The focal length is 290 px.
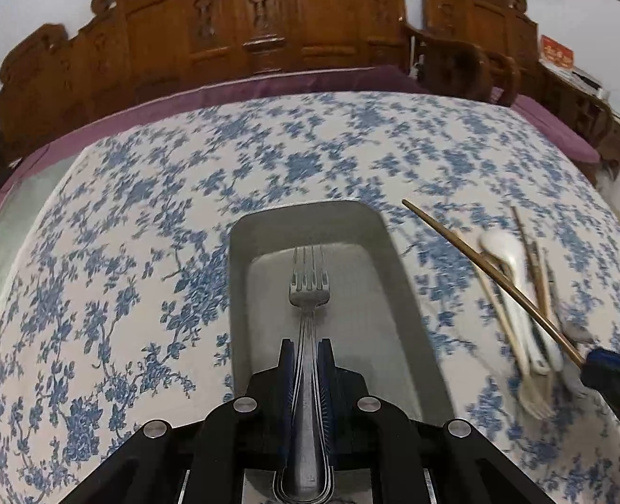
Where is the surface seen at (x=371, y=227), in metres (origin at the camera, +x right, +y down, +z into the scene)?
(0.053, -0.021, 0.247)

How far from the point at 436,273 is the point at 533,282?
123mm

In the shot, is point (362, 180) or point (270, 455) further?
point (362, 180)

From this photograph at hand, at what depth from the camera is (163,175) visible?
0.378 meters

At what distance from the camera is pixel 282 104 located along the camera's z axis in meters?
0.511

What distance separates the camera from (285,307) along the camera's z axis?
0.777ft

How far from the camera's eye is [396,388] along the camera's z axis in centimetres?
19.2

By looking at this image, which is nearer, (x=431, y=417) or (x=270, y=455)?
(x=270, y=455)

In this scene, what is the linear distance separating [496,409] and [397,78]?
111.1 centimetres

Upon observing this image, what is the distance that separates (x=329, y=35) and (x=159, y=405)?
1263 millimetres

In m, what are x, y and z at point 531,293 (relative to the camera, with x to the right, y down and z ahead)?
(0.232, 0.038, 0.238)

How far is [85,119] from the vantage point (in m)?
0.949

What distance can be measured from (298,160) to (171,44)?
1033 millimetres

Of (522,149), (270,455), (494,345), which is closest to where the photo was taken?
(270,455)

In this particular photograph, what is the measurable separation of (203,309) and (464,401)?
231 millimetres

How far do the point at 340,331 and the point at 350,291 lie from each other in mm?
38

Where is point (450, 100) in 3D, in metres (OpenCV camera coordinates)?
(0.321, -0.355, 0.553)

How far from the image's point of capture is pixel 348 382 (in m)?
0.090

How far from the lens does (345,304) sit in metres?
0.238

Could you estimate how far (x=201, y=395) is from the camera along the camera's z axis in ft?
0.628

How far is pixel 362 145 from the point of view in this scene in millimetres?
401

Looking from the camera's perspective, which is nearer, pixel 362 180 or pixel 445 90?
pixel 362 180

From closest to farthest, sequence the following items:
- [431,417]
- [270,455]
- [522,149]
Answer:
[270,455] < [431,417] < [522,149]
